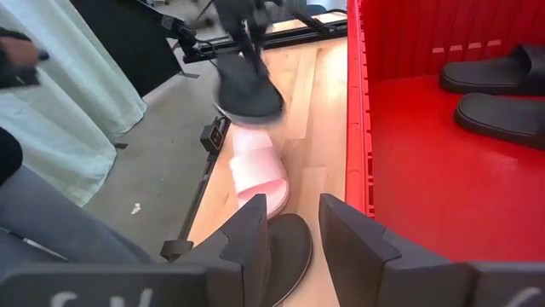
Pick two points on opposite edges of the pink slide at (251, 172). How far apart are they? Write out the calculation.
Real span ≈ 9.3 cm
Edges: (232, 177), (283, 165)
Span in the image = √((283 − 232)² + (177 − 165)²) = 52 px
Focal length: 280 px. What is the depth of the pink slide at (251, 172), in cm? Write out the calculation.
Distance = focal length × real span / span in the image = 280 × 9.3 / 52 = 50.1 cm
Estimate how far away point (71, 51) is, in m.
1.897
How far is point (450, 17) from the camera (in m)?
0.511
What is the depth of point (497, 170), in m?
0.421
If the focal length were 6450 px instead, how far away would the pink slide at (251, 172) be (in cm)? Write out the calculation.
Distance = focal length × real span / span in the image = 6450 × 9.3 / 52 = 1153.6 cm
